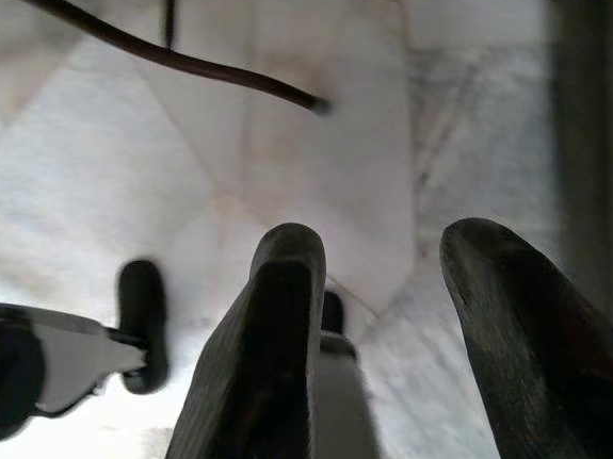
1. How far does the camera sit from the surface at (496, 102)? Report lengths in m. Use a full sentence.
The distance between the lens and the surface at (496, 102) is 0.635 meters.
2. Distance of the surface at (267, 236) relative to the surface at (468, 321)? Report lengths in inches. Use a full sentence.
Going straight from the surface at (468, 321) to the surface at (267, 236) covers 1.9 inches.
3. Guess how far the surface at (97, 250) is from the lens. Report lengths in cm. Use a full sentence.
The surface at (97, 250) has a depth from the camera of 66.0 centimeters.
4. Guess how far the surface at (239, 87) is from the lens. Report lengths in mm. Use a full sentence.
Along the camera's viewing axis, the surface at (239, 87) is 652 millimeters out.
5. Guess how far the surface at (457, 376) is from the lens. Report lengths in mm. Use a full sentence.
The surface at (457, 376) has a depth from the camera of 625 millimeters.
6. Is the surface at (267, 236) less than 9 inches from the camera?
yes
